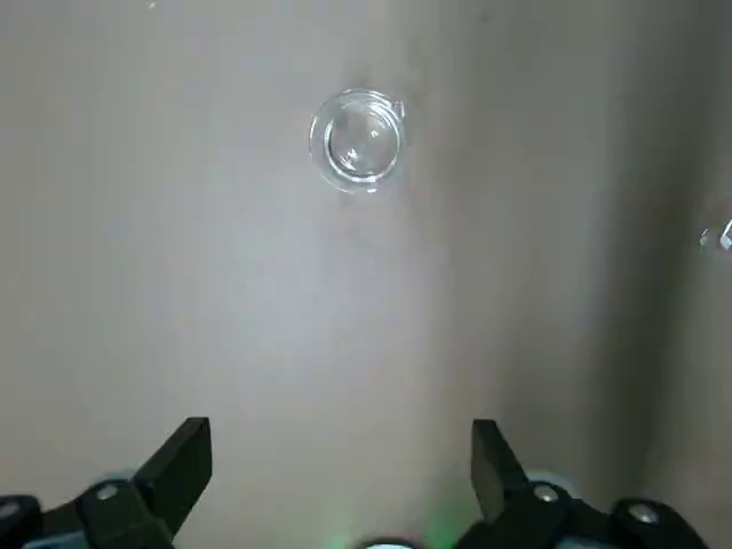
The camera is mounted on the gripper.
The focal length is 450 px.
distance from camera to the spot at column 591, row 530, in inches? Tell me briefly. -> Maybe 3.6 inches.
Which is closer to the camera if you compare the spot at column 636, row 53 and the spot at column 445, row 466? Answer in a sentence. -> The spot at column 636, row 53 is closest.
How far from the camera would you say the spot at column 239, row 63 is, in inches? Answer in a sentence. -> The spot at column 239, row 63 sits about 19.3 inches away.
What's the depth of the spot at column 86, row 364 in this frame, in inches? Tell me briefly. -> Close to 23.7 inches.
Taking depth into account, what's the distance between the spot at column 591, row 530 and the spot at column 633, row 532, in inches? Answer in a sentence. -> It comes to 0.3 inches.
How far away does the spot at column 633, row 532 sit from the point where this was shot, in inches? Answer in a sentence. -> The spot at column 633, row 532 sits about 3.3 inches away.
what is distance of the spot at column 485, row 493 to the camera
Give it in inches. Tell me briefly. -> Roughly 4.9 inches from the viewpoint.
